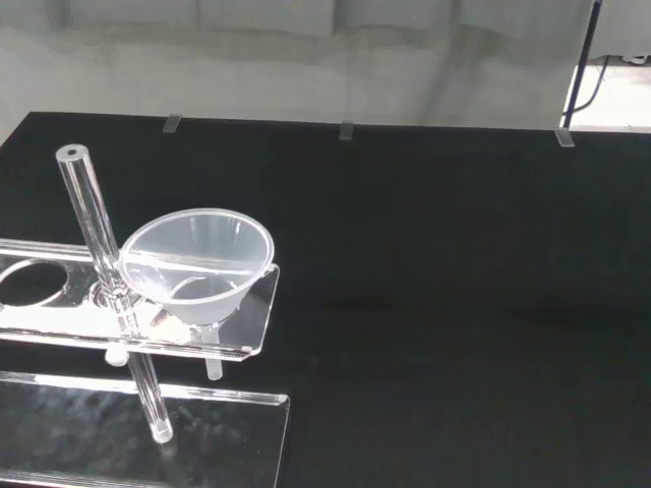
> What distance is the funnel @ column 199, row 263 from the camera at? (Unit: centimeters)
40.9 cm, roughly.
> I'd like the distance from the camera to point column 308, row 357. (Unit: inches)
The camera is 22.9 in from point column 308, row 357.
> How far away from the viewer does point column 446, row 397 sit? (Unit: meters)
About 0.551 m.
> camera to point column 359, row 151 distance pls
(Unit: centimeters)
83.5 cm, roughly.
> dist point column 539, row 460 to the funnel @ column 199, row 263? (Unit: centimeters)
It comes to 31.8 cm.
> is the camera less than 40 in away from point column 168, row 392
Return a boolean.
True
